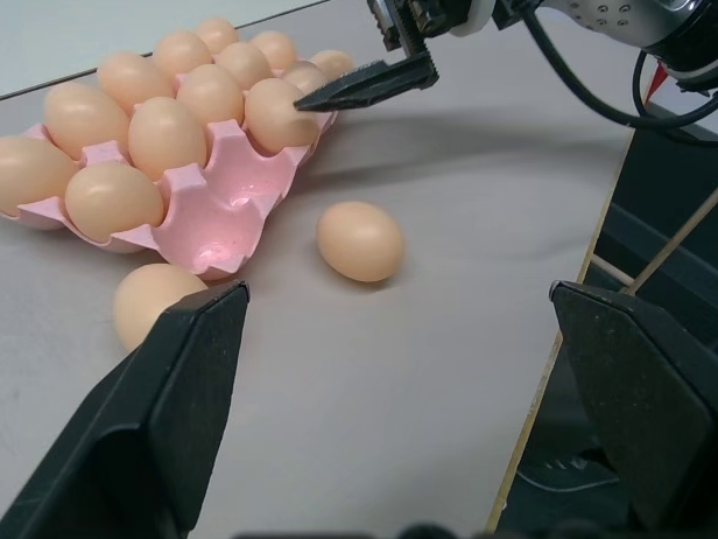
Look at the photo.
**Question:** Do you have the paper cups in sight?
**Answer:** no

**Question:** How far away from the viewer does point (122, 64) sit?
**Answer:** 26.7 centimeters

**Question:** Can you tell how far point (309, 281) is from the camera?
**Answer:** 23.9 centimeters

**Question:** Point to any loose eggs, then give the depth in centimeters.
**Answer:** (360, 242), 22.4 centimeters

